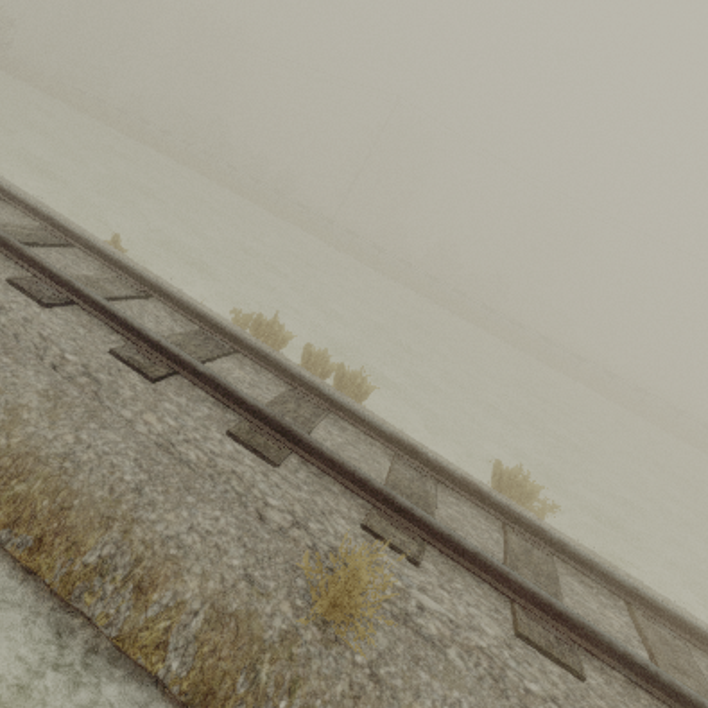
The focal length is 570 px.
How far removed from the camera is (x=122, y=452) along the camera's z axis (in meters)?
4.37

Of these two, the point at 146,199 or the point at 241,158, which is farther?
the point at 241,158

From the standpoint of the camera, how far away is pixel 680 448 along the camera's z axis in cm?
3244

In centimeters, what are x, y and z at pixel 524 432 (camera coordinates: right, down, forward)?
(487, 222, 1805)

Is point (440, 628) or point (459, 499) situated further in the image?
point (459, 499)

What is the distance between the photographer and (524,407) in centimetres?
2122

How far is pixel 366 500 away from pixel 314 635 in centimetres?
162

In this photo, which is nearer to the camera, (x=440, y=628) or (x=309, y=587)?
(x=309, y=587)

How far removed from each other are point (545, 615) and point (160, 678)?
328 cm

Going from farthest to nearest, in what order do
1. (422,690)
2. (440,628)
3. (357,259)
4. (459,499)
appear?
(357,259)
(459,499)
(440,628)
(422,690)

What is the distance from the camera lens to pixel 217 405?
18.4 feet

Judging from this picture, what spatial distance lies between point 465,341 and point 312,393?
22358mm

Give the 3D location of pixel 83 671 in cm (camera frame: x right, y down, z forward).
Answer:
(-168, 194, 353)

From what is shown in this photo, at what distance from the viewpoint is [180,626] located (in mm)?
3673

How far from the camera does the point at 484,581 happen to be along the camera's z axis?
5326 millimetres

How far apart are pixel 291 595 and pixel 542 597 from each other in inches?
92.4

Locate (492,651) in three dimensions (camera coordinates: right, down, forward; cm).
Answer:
(97, 217, 464)

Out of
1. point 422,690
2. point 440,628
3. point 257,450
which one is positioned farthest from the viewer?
point 257,450

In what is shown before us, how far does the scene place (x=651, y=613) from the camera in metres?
6.68
